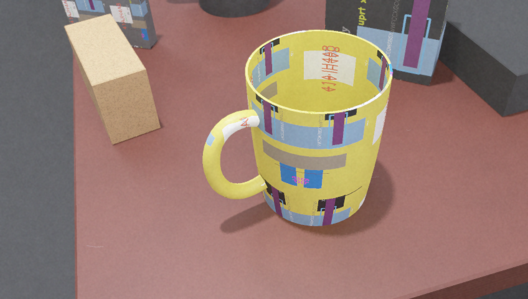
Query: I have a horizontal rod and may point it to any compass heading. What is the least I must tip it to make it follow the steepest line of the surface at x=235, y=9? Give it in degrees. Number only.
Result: 82
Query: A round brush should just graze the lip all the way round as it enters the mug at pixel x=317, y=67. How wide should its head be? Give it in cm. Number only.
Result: 8.0
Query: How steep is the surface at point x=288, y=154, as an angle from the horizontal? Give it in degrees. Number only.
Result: 88
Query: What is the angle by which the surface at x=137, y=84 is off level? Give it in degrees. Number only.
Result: 90
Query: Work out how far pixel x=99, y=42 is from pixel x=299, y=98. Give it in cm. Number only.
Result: 16.9
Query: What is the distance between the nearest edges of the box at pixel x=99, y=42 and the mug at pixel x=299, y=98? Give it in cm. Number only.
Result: 9.5
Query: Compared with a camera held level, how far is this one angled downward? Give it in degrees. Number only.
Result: 43
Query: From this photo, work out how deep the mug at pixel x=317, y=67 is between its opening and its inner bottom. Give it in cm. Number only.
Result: 9.6
